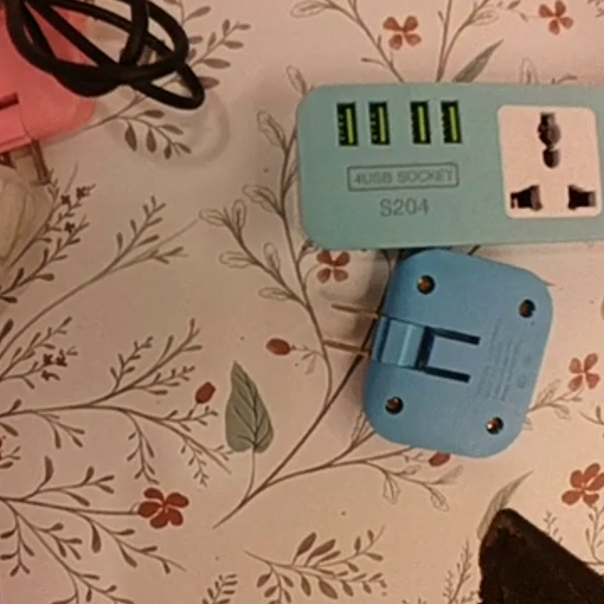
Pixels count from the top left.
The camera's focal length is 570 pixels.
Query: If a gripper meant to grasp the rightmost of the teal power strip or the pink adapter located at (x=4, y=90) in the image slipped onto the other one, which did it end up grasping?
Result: the pink adapter
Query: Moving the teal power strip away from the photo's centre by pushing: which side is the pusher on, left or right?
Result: left
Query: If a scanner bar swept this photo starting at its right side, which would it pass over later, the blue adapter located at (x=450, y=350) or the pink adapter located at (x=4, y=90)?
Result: the pink adapter
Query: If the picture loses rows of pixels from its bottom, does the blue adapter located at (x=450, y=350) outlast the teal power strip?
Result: no
